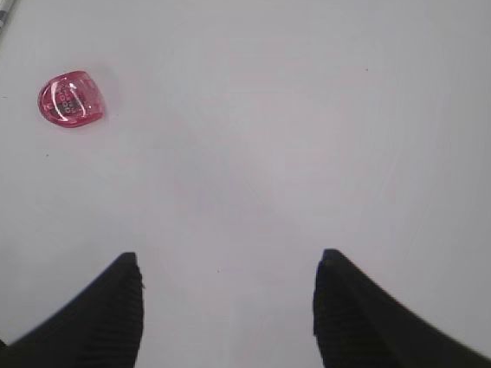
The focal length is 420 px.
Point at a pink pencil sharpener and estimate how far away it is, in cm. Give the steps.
Location: (70, 100)
Endpoints: (41, 110), (98, 91)
Span in the image = √((98 − 41)² + (110 − 91)²) = 60 px
Real span ≈ 4.2 cm
Distance from the camera = focal length × real span ÷ span in the image = 420 × 4.2 ÷ 60 = 29.4 cm
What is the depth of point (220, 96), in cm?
33.7
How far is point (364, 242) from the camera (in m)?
0.355
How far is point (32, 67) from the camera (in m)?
0.316
